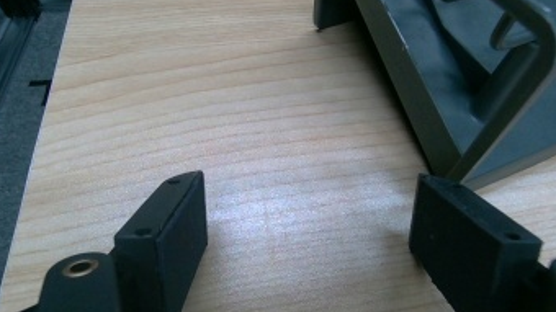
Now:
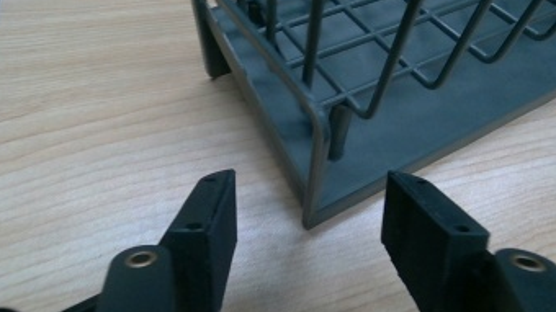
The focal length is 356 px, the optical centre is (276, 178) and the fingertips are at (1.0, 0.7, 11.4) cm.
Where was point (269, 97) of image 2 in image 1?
[414, 39]
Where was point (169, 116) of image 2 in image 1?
[271, 67]
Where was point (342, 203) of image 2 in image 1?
[494, 174]
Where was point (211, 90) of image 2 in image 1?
[318, 42]
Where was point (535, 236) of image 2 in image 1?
out of view
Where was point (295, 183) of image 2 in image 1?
[429, 148]
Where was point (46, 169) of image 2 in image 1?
[138, 112]
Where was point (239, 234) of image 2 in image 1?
[361, 204]
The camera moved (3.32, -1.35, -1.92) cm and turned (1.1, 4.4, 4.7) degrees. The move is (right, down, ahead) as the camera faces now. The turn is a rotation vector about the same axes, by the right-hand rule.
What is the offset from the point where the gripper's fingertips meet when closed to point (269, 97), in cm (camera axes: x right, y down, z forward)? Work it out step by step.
In image 1: (414, 39)
Lens distortion: small
Without the rotation = (414, 39) rotated by (-1.1, -4.4, -4.7) degrees = (371, 41)
Shift in x = 371 - 269 = 102 px
Pixels from centre = 371 - 276 = 95 px
Depth = (focal length · move right - pixels from centre · move ahead) / shift = (356 · 3.32 - 95 · (-1.92)) / 102 = (1181.92 - (-182.4)) / 102 = 1364.32 / 102 = 13.4 cm
Right of the camera = (x - centre x) · depth / focal length = (269 - 276) · 13.4 / 356 = -0.3 cm
Down from the camera = (y - centre y) · depth / focal length = (97 - 178) · 13.4 / 356 = -3.0 cm
From the fingertips = (right, down, depth) - fingertips = (-0.3, -3.0, 13.4) - (1.0, 0.7, 11.4) = (-1.3, -3.7, 2.0) cm
Would closing now pinch that exact spot? no
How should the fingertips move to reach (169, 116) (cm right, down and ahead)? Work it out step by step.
In image 1: (271, 67)
Lens distortion: small
Without the rotation = (271, 67) rotated by (-1.1, -4.4, -4.7) degrees = (235, 76)
Shift in x = 235 - 169 = 66 px
Pixels from centre = 235 - 276 = -41 px
Depth = (focal length · move right - pixels from centre · move ahead) / shift = (356 · 3.32 - (-41) · (-1.92)) / 66 = (1181.92 - 78.72) / 66 = 1103.2 / 66 = 16.7 cm
Right of the camera = (x - centre x) · depth / focal length = (169 - 276) · 16.7 / 356 = -5.0 cm
Down from the camera = (y - centre y) · depth / focal length = (116 - 178) · 16.7 / 356 = -2.9 cm
From the fingertips = (right, down, depth) - fingertips = (-5.0, -2.9, 16.7) - (1.0, 0.7, 11.4) = (-6.0, -3.6, 5.3) cm
Would closing now pinch that exact spot? no
